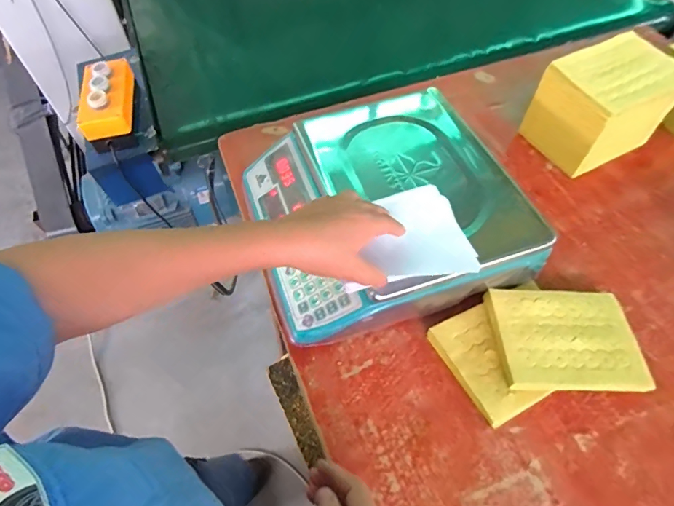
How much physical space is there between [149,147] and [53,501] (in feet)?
1.945

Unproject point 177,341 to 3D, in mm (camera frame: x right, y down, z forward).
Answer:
(-545, 301, 1374)

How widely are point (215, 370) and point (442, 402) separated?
107.8cm

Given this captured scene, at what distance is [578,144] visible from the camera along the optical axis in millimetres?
656

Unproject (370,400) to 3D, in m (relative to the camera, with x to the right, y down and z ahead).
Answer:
(0.037, 0.171, 0.489)

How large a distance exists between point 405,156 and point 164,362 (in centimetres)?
115.6

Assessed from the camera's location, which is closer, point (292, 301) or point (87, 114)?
point (292, 301)

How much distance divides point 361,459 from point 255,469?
0.825m

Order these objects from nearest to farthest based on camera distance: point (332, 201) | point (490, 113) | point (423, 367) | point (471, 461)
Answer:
point (332, 201) → point (471, 461) → point (423, 367) → point (490, 113)

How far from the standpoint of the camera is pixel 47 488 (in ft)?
0.608

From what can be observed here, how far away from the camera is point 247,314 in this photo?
4.708ft

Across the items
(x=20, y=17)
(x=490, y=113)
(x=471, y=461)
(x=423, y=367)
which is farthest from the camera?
(x=20, y=17)

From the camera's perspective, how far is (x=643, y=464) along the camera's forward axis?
469 millimetres

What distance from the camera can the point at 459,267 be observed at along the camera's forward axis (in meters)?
0.465

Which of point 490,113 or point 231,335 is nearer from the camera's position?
point 490,113

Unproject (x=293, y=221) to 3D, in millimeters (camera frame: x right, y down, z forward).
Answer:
(-40, -28, 371)

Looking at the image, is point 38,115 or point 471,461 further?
point 38,115

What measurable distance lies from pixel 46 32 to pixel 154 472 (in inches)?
51.08

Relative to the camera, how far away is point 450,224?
1.621 feet

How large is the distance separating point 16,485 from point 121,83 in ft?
2.112

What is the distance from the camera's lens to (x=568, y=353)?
0.505 m

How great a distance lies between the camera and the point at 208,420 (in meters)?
1.354

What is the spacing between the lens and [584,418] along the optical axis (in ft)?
1.605
